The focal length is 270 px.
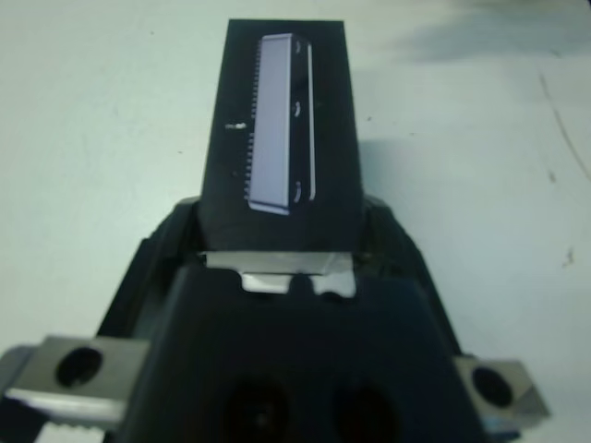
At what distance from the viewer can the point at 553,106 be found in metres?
0.177

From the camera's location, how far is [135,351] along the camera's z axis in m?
0.051

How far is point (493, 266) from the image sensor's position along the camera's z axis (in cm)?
15.7

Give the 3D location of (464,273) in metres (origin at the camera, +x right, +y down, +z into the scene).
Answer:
(0.109, 0.030, 0.159)

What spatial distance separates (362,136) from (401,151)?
1.14 inches

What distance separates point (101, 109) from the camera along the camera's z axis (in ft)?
0.824

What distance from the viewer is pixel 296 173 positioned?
9.9 centimetres

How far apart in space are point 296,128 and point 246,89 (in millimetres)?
29

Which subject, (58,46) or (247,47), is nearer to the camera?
(247,47)

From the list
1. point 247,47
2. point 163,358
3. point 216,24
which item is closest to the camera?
point 163,358

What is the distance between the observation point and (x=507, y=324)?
14.8 cm

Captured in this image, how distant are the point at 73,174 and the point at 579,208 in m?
0.367

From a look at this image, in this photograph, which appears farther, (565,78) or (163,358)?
(565,78)

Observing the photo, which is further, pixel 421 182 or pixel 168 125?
pixel 168 125

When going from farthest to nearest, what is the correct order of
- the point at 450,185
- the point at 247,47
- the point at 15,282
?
1. the point at 15,282
2. the point at 450,185
3. the point at 247,47

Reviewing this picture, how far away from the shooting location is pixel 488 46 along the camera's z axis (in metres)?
0.199

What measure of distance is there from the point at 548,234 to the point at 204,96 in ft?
0.858

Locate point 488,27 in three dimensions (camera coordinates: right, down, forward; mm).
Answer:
(160, -151, 204)

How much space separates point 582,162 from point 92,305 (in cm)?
34.0

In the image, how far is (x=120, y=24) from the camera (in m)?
0.283

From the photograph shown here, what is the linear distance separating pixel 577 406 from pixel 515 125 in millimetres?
168

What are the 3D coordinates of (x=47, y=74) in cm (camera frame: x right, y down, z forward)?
(-24.6, -15.8, 28.2)

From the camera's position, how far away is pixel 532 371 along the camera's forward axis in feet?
0.458
